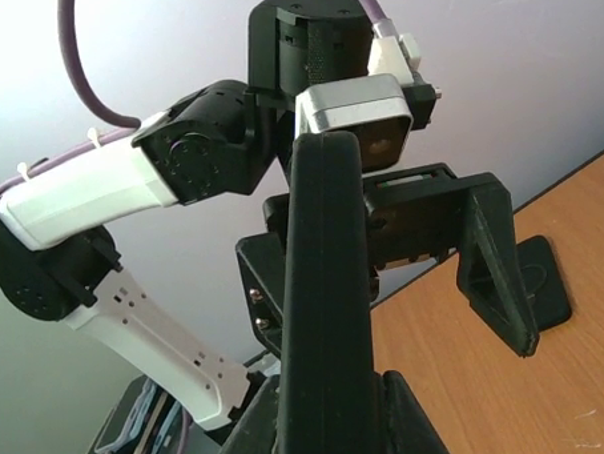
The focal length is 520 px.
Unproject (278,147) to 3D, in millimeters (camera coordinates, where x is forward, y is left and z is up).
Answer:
(350, 15, 54)

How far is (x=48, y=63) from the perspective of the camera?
732 millimetres

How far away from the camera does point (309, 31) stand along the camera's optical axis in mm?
274

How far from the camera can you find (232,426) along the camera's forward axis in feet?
1.83

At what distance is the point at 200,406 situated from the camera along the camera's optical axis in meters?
0.56

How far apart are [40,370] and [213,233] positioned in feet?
1.72

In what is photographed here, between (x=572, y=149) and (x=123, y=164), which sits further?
(x=572, y=149)

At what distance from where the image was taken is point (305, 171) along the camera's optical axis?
0.09m

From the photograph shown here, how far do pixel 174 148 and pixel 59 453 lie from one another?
1097mm

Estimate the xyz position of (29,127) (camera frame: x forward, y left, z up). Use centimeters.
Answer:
(77.4, 40.0, 14.7)

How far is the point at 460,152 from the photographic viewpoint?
31.27 inches

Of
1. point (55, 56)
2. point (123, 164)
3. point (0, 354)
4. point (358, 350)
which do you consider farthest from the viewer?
point (0, 354)

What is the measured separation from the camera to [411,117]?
0.21 metres

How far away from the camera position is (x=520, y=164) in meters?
0.80

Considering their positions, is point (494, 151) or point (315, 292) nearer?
point (315, 292)

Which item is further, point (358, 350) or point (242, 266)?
point (242, 266)

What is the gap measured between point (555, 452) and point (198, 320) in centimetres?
62.4

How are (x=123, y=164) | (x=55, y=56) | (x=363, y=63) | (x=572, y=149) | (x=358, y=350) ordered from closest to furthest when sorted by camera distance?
(x=358, y=350) < (x=363, y=63) < (x=123, y=164) < (x=55, y=56) < (x=572, y=149)

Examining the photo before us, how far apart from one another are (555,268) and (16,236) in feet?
1.84

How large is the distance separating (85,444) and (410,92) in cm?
120.6

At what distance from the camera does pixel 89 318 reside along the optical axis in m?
0.51

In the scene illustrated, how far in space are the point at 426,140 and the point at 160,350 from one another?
0.49m

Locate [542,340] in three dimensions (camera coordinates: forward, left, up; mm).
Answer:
(547, -257, -121)
